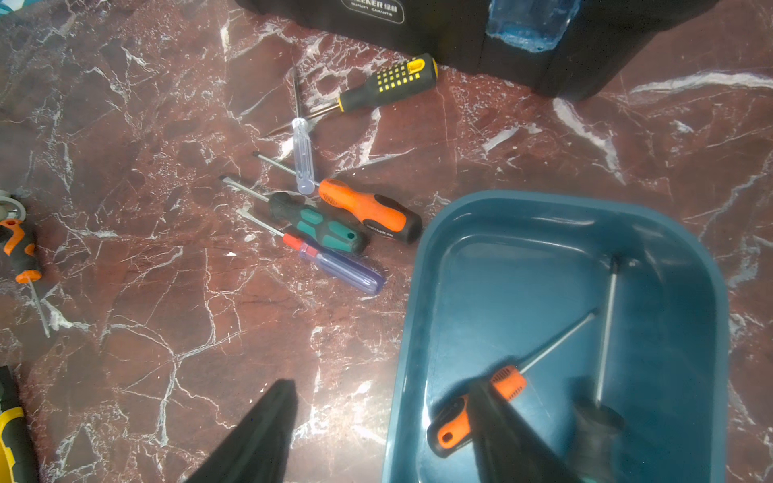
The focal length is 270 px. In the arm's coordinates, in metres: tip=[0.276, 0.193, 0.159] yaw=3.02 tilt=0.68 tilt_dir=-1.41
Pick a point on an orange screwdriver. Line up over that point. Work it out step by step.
Orange screwdriver: at (377, 210)
Where the gripper would land: (409, 349)
Offset right in the image ≈ -0.030 m
Offset up in the image ≈ 0.096 m
Image right, in the arm's axes = (cos(yaw), sin(yaw)) = (cos(3.02), sin(3.02)) = (-0.993, 0.121)
Image up, in the arm's axes = (-sin(yaw), cos(yaw)) = (-0.121, -0.993)
Move = offset right · image right + offset up · image up = -0.030 · (-0.993, 0.121) + 0.096 · (-0.121, -0.993) = (0.018, -0.099) m
New position = tip + move = (0.276, 0.193) + (0.018, -0.099) = (0.294, 0.094) m
Distance to move = √(0.018² + (-0.099)²) = 0.101 m
Lined up before the move (within 0.02 m)? 0.101 ≥ 0.02, so no
